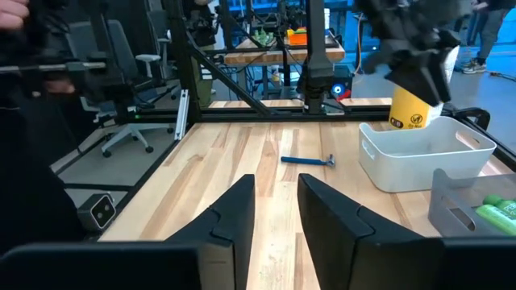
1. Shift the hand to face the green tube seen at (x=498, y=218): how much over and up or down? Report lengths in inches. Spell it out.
Right by thirteen inches, down by seven inches.
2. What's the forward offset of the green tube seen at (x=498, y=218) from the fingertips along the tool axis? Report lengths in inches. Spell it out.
Eight inches.
